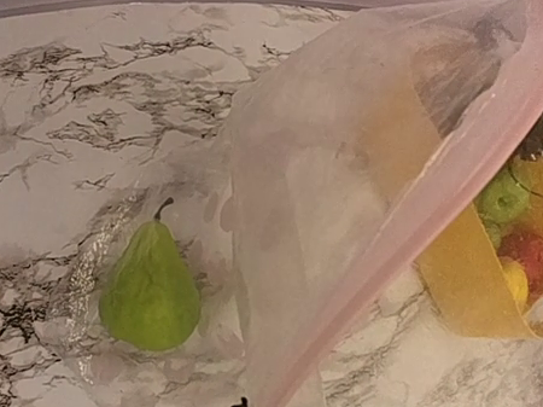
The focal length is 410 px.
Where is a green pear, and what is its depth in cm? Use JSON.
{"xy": [150, 298], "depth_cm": 29.3}
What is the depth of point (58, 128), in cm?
34.0
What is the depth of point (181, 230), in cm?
34.7
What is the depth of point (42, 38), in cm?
36.3
